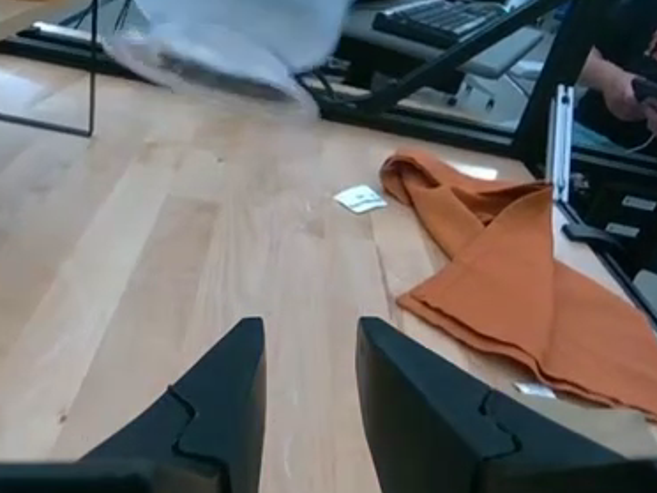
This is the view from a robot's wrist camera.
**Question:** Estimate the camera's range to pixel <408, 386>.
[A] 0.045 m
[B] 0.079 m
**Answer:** B

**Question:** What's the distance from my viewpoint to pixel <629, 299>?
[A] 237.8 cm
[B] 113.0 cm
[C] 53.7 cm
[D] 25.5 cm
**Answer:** C

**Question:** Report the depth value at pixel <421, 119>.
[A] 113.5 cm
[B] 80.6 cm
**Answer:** B

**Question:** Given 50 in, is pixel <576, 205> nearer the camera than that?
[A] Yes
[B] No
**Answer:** A

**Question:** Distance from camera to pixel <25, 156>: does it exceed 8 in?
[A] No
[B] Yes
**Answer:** B

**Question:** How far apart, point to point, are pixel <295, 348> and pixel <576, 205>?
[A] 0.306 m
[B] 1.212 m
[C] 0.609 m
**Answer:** C

